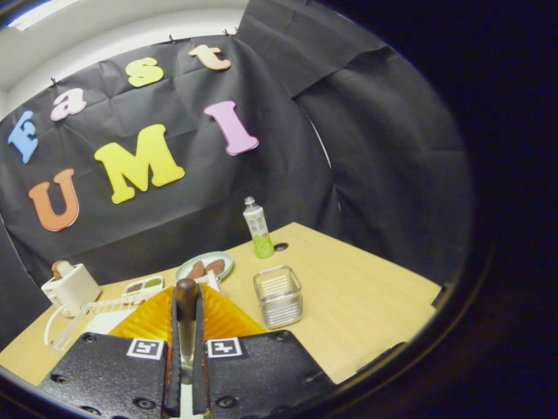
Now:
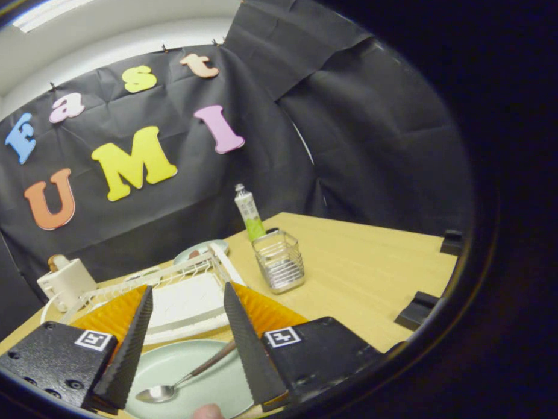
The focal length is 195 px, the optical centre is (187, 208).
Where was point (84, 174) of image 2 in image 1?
[87, 175]
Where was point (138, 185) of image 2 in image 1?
[143, 187]
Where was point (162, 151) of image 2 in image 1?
[168, 152]
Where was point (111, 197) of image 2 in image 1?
[115, 199]
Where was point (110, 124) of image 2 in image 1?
[114, 121]
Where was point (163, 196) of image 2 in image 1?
[169, 200]
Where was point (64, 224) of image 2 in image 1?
[69, 226]
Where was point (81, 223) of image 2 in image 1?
[85, 225]
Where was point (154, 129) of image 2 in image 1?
[160, 128]
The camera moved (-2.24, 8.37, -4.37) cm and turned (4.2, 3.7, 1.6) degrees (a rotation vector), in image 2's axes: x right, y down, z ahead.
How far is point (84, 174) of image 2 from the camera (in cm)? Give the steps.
Same point in image 1: (87, 175)
Lens distortion: too large to triangulate
Estimated depth ≈ 81.7 cm
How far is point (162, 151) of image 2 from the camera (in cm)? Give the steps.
Same point in image 1: (168, 152)
Lens distortion: too large to triangulate
Estimated depth ≈ 87.1 cm
